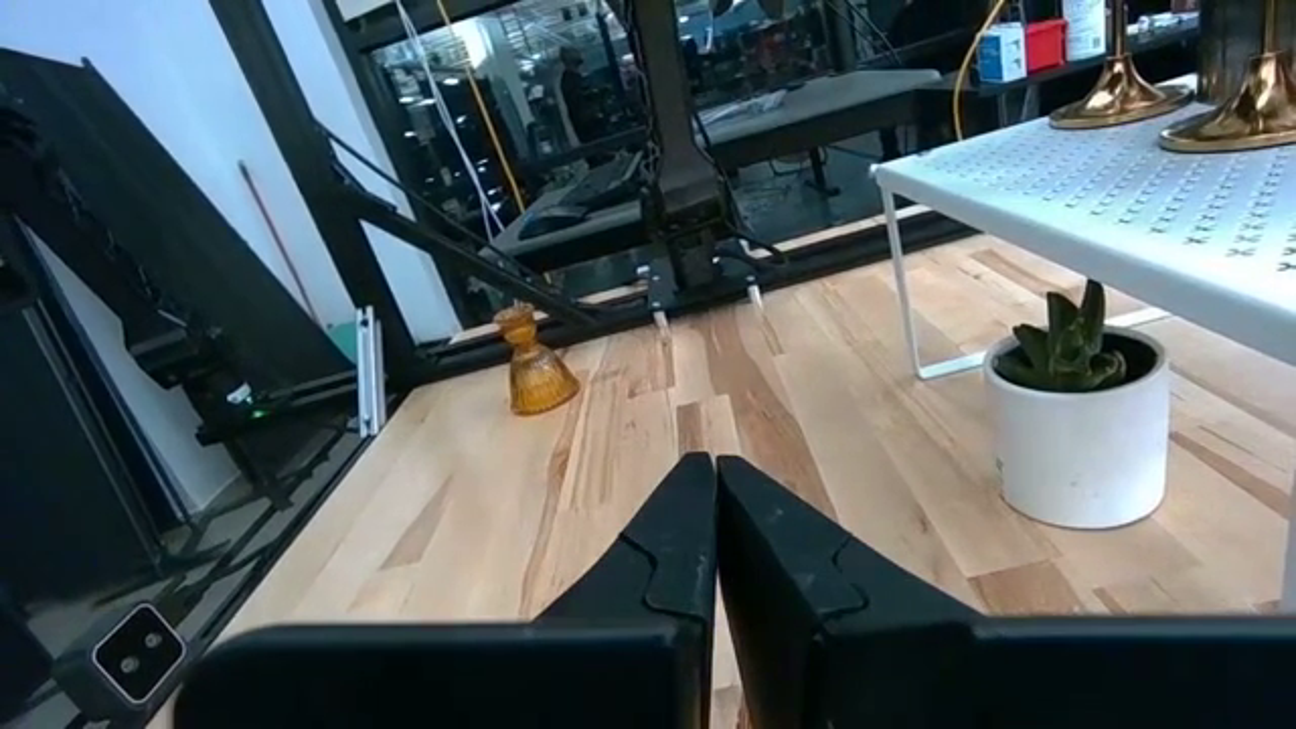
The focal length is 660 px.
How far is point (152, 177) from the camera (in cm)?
259.0
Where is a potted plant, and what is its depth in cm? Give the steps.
Position in the image: (1078, 375)
Opposite edges: (1066, 299), (1097, 528)
Span in the image = √((1097 − 1066)² + (528 − 299)²) = 231 px
True span ≈ 11.0 cm
Distance = focal length × true span / span in the image = 660 × 11.0 / 231 = 31.4 cm
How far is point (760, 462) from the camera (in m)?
0.45
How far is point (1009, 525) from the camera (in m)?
0.33
